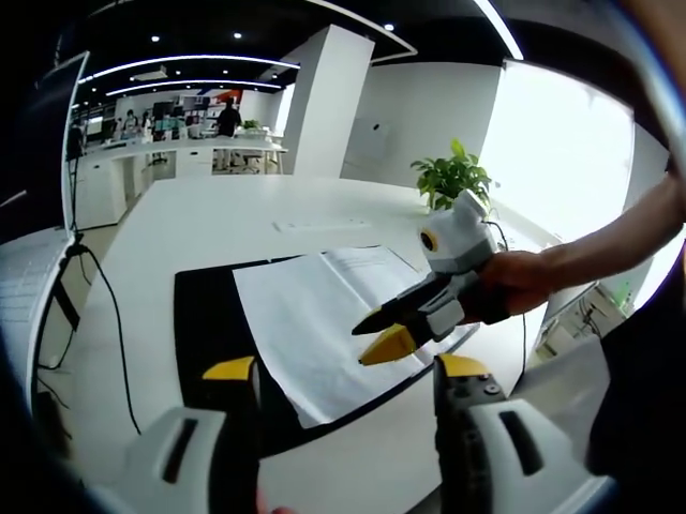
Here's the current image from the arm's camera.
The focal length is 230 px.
### Find the depth of the potted plant at pixel 455,177. Answer in mm.
814 mm

### Guess how far the page at pixel 310,310 is from the lens. Answer in mm.
328 mm

### what is distance of the spot at pixel 301,257 to the camera
Answer in mm.
437 mm

